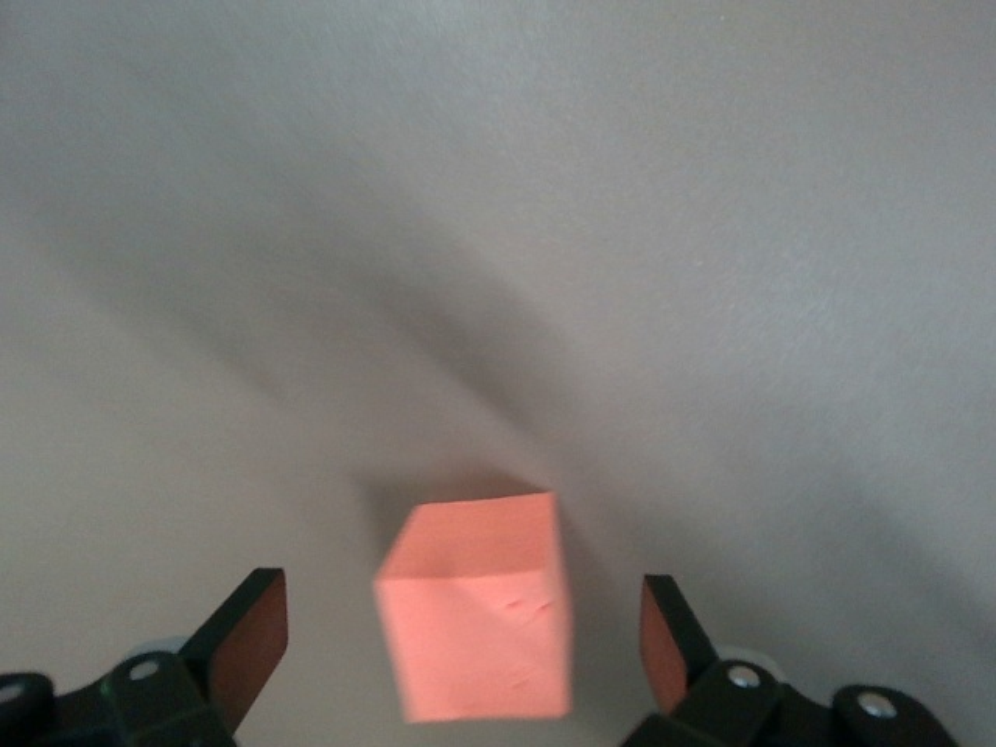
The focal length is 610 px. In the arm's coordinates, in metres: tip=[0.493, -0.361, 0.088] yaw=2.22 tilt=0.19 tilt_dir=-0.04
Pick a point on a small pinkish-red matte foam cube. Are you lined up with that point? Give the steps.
Small pinkish-red matte foam cube: at (472, 584)
Going straight down, the gripper lands at: (505, 473)
Error right in the image ≈ -0.005 m
Error up in the image ≈ -0.015 m
Image right, in the arm's axes = (cos(yaw), sin(yaw)) = (cos(2.22), sin(2.22)) = (-0.605, 0.797)
Image up, in the arm's axes = (-sin(yaw), cos(yaw)) = (-0.797, -0.605)
Move = error right * image right + error up * image up = -0.005 * (-0.605, 0.797) + (-0.015) * (-0.797, -0.605) = (0.015, 0.005) m
New position = tip + move = (0.493, -0.361) + (0.015, 0.005) = (0.508, -0.356) m
Distance to move = sqrt(0.015^2 + 0.005^2) = 0.016 m
Lined up (within 0.02 m)? 0.016 < 0.02, so yes
